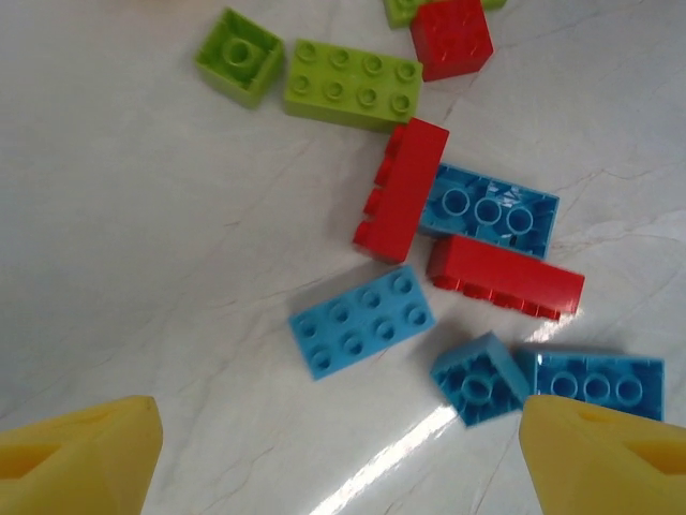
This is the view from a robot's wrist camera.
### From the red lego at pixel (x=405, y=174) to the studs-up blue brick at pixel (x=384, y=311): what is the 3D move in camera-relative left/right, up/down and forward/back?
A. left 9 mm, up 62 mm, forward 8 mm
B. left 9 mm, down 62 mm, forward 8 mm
B.

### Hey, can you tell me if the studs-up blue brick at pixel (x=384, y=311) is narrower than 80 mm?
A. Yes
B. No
A.

